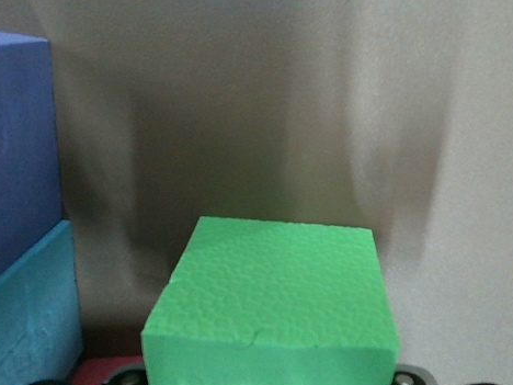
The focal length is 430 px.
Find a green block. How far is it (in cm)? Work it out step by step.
Location: (271, 341)
Opposite edges: (141, 335), (396, 335)
Size in pixels = 396 - 141 = 255 px
Physical size ≈ 5.9 cm
Depth = focal length · physical size / size in pixels = 430 · 5.9 / 255 = 9.9 cm
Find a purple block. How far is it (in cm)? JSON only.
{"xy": [6, 180], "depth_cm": 11.3}
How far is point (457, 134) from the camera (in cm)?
13.9
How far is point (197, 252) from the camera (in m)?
0.13
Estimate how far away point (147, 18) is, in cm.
12.3
